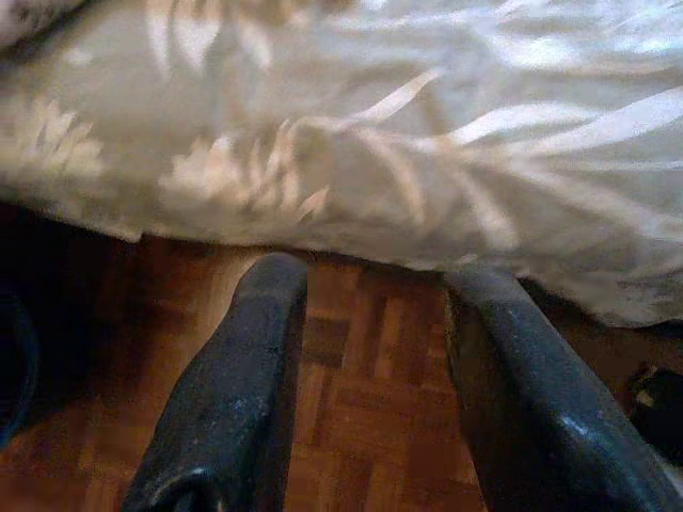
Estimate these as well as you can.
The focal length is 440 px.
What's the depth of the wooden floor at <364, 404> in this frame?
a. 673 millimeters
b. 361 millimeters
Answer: a.
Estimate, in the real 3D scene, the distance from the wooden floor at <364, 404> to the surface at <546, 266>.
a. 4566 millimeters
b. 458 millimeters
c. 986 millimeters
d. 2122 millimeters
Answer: b.
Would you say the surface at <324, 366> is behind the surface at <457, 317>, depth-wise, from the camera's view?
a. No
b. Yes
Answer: b.
